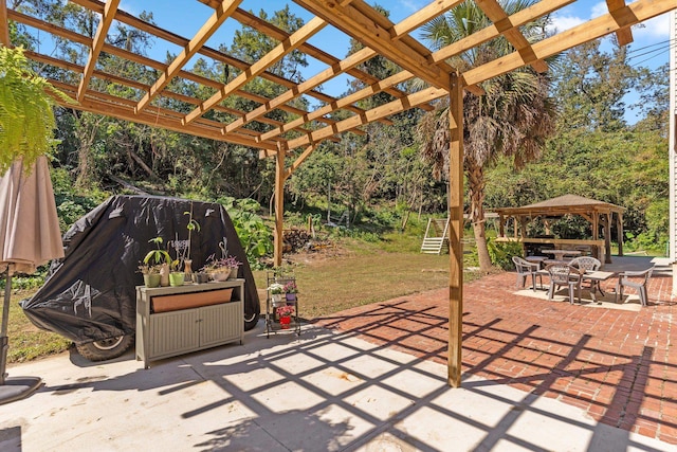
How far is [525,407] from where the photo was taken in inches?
97.8

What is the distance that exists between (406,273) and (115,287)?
7647mm

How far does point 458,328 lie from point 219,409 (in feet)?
6.78

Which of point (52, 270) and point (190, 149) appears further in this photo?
point (190, 149)

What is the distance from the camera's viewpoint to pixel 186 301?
3451 millimetres

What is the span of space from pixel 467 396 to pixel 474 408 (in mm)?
180

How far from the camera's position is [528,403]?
8.30 feet

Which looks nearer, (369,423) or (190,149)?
(369,423)

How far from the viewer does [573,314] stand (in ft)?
17.1

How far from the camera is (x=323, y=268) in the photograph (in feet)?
35.6

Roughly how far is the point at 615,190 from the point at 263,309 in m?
18.9

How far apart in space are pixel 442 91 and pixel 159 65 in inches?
111

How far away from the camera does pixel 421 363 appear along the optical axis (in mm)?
3334

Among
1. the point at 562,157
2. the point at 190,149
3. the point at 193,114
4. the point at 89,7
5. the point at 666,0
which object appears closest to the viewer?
the point at 666,0

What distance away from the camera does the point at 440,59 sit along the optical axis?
8.96 ft

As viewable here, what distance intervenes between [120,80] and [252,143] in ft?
6.46

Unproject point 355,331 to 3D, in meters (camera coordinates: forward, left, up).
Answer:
(4.37, -0.23, -1.41)

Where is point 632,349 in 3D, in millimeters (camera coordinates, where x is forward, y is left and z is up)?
(3670, -3281, -1384)

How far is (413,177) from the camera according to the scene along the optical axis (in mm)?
19297

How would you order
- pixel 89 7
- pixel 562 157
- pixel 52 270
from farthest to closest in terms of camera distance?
pixel 562 157
pixel 52 270
pixel 89 7

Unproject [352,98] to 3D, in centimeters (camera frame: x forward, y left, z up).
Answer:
(365, -16, 141)

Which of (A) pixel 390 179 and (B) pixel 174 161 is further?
(A) pixel 390 179

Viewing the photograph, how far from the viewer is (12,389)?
179 centimetres
